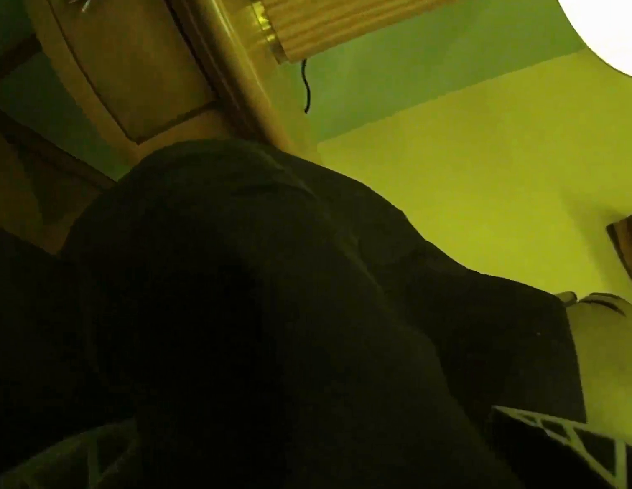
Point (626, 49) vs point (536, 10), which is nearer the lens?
point (626, 49)
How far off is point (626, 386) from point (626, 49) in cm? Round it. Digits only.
53
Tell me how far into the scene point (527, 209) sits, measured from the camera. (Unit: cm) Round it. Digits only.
117
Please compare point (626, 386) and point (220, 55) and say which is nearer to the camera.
point (220, 55)
